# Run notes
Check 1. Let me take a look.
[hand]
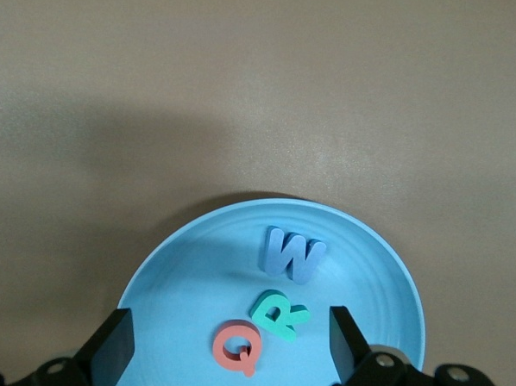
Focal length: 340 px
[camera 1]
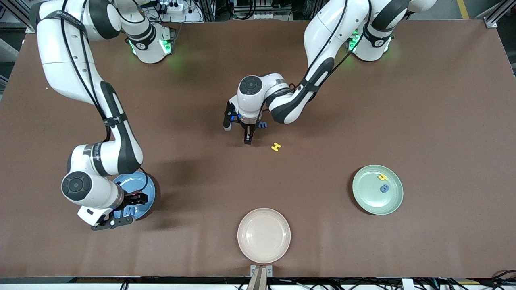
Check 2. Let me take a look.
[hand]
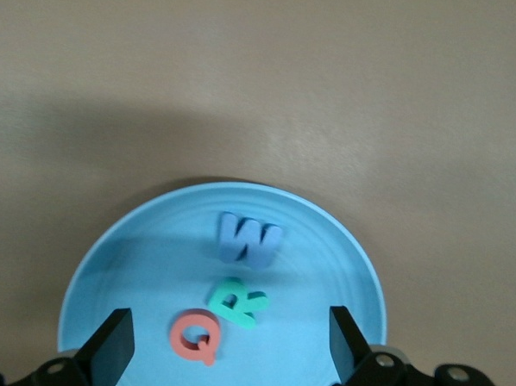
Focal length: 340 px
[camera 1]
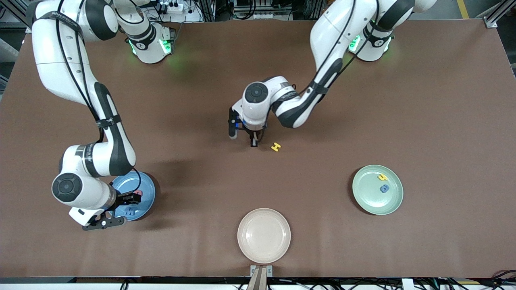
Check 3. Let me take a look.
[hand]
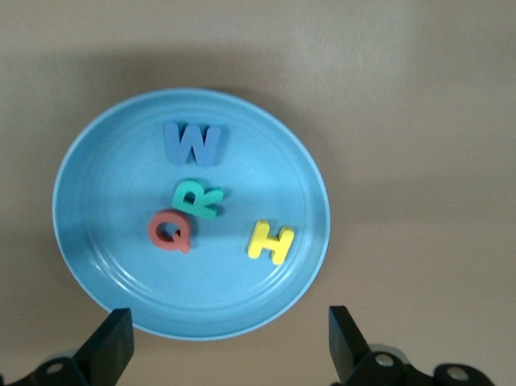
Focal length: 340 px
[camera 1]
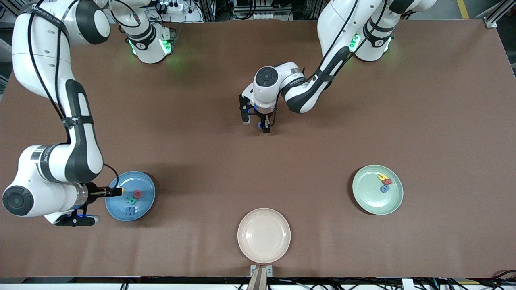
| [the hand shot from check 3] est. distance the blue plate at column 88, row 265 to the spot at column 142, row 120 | 11.9 cm. |
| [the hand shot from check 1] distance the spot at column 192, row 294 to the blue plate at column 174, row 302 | 1.2 cm. |
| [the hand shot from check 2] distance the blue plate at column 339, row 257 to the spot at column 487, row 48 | 17.1 cm. |
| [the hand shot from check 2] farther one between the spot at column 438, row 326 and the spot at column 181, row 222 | The spot at column 438, row 326. |
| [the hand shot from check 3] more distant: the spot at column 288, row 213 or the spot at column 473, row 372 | The spot at column 288, row 213. |
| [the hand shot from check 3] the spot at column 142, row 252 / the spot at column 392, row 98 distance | 22.1 cm. |
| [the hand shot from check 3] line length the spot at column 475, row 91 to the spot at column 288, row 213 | 16.0 cm. |
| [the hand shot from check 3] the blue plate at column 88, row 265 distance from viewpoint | 25.2 cm. |
